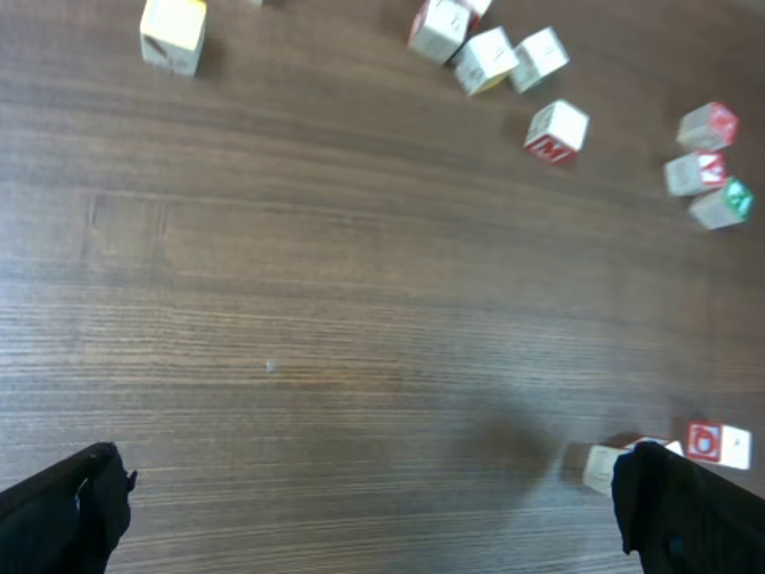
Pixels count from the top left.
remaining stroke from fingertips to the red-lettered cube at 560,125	32.3 centimeters.
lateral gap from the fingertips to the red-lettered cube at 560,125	13.3 centimeters right.
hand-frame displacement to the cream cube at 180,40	11.1 centimeters left, then 7.0 centimeters up, then 24.9 centimeters forward.
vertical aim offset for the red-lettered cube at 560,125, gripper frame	1.3 centimeters up.
